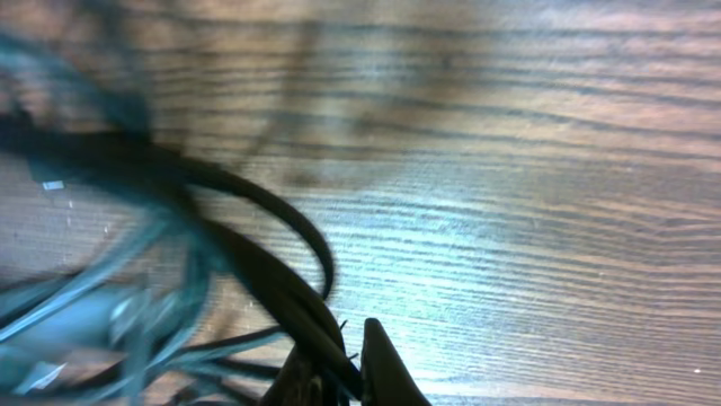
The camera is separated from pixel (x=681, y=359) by 0.150m.
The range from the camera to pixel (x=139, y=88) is 0.141m.
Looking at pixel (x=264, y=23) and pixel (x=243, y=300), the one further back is pixel (x=243, y=300).
